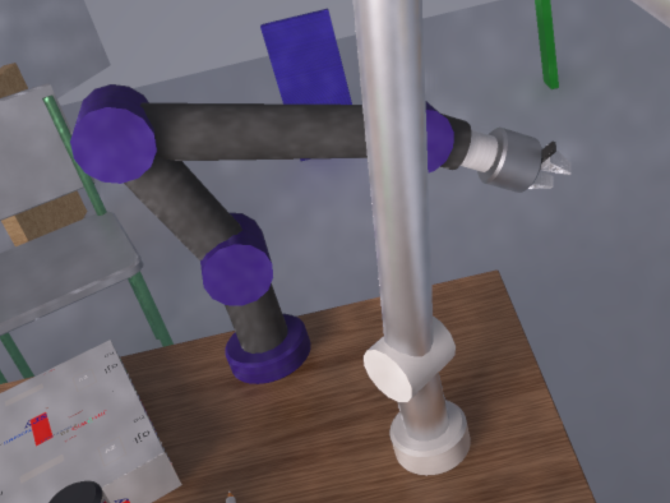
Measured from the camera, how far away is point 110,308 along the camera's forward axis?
2.613 metres

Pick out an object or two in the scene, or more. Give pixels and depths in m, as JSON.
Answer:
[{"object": "box", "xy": [61, 446], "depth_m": 0.864}]

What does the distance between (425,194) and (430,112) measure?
0.289m

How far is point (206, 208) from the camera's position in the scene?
850 millimetres

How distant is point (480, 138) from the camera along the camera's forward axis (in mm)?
904

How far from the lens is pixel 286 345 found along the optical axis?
0.949 metres

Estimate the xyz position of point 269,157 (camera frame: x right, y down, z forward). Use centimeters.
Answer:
(-7.5, -10.9, 84.7)

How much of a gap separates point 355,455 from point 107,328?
1.866m

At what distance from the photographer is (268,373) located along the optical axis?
36.89 inches

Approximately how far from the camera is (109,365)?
0.978 meters

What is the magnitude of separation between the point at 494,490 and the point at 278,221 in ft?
7.230

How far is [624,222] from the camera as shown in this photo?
88.78 inches

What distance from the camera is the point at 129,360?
107.4cm

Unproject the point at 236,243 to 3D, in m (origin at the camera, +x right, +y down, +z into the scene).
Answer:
(-0.114, -0.010, 0.857)
